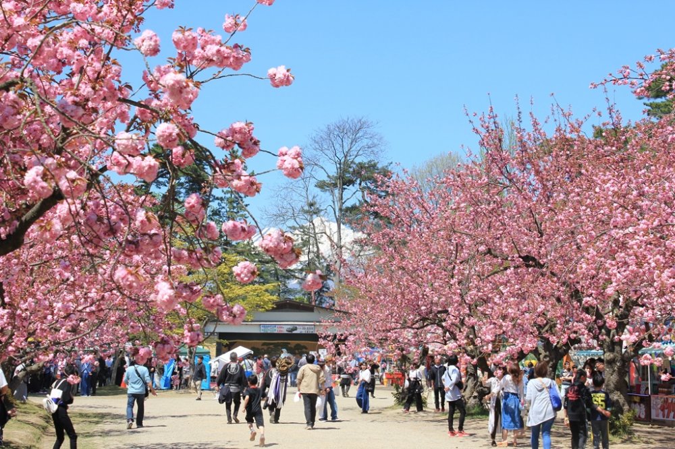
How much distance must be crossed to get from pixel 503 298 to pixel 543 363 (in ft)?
15.9

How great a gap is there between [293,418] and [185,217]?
51.9ft

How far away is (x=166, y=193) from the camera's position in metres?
6.07

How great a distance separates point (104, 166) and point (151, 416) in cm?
1665

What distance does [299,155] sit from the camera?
6289 mm

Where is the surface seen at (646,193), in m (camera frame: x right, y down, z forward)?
(4.38, -0.43, 11.39)

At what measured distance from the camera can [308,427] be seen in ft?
58.2

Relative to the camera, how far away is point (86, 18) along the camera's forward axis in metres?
7.09

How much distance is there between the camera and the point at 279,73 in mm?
6812

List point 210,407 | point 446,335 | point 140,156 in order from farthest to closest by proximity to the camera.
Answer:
point 210,407
point 446,335
point 140,156

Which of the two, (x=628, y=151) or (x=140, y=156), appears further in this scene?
(x=628, y=151)

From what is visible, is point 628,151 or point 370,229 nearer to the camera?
point 628,151

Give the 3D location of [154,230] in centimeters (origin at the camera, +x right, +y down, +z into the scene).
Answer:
(-141, 5, 617)

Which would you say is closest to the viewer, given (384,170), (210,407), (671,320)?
(671,320)

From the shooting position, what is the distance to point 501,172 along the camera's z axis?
18.2 meters

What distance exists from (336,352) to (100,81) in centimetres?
2729

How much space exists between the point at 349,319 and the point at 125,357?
17709mm

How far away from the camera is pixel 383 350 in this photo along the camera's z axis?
23422 mm

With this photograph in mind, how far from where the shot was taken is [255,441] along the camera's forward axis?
1503cm

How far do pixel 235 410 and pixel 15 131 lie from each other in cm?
1420

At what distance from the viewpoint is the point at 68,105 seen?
5984mm

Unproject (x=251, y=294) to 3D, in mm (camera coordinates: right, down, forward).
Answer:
(-4512, 3698, 42188)

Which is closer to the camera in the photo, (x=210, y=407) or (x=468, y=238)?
(x=468, y=238)
